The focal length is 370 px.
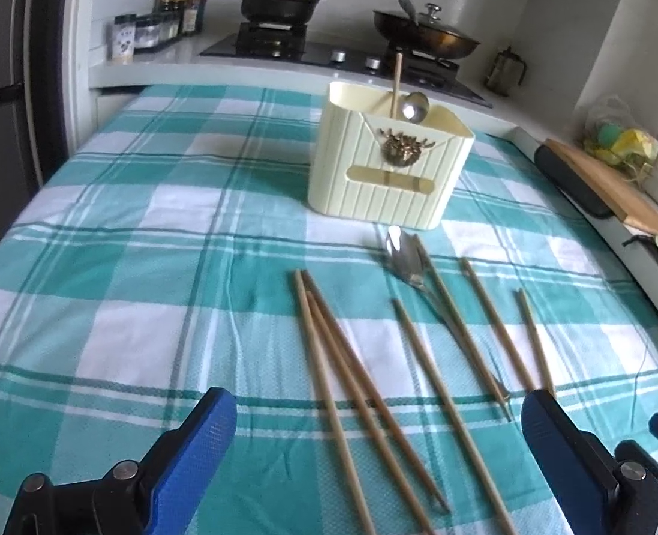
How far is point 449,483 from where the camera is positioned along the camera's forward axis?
20.7cm

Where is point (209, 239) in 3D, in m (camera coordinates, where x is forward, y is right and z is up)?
(0.352, -0.118, 0.028)

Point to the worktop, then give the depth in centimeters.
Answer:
(80, 265), 29.5 centimeters

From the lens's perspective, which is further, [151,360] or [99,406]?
[151,360]

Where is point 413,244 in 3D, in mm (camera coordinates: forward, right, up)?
(370, 85, 24)

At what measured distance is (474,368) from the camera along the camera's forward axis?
28.8cm

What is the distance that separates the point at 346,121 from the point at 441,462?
0.308m

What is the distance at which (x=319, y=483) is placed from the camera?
20.0 cm

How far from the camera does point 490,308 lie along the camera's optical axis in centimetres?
34.4

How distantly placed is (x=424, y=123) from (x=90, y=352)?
0.451m

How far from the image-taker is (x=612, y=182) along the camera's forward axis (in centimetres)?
60.4

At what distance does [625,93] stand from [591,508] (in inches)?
49.54

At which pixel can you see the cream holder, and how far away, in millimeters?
[389,163], 372 millimeters

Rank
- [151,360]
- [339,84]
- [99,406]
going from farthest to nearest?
[339,84] → [151,360] → [99,406]

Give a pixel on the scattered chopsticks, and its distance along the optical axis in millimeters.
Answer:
[331,411], 238 millimeters

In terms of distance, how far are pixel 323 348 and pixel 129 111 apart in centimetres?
59.4

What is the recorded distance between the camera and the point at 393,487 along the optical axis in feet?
0.664

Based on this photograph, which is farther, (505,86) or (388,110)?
(505,86)

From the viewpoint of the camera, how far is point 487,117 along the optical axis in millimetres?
789

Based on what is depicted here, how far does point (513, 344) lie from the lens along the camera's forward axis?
12.23 inches
